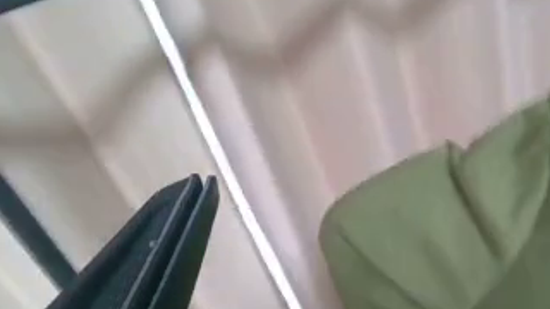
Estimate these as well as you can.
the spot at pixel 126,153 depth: 65.7 cm
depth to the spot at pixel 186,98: 59.5 cm
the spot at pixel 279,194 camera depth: 65.1 cm
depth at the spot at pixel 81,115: 64.0 cm
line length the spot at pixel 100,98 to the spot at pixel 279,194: 21.0 cm
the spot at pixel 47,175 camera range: 63.0 cm
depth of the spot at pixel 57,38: 58.9 cm
